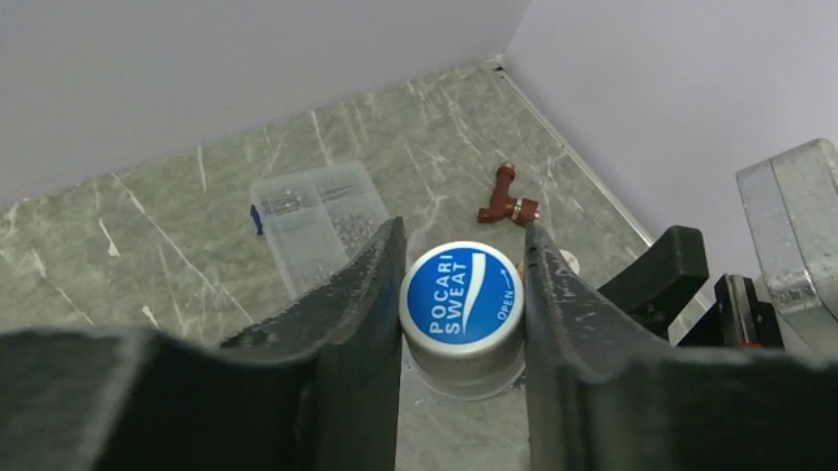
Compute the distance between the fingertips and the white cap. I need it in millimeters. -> 25
